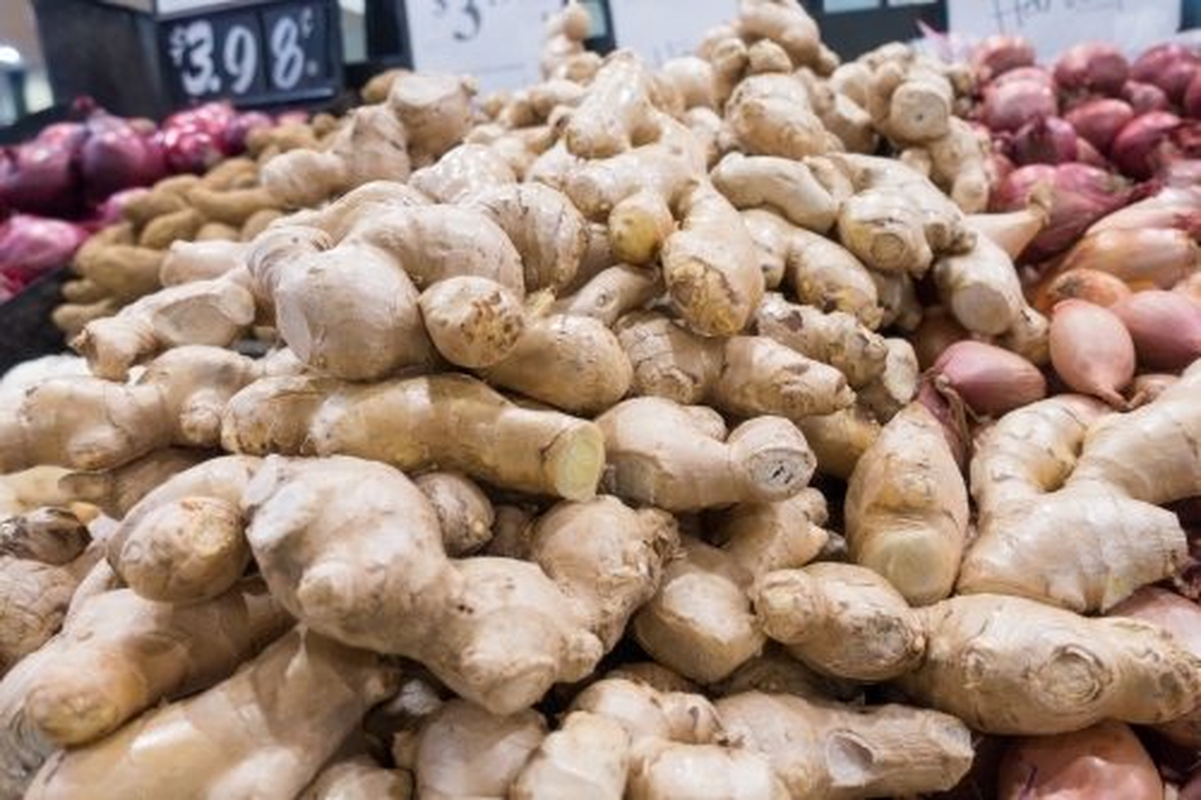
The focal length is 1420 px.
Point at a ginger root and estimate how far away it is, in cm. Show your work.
Pixel: (419, 428)
Edge pixels: (226, 409), (601, 452)
Span in the image = sqrt((601 - 226)**2 + (452 - 409)**2) = 377 px
Real span ~ 11.5 cm
Distance from the camera = focal length * real span / span in the image = 1420 * 11.5 / 377 = 43.3 cm
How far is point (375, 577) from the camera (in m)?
0.381
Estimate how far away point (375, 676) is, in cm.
40.5
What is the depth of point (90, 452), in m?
0.462
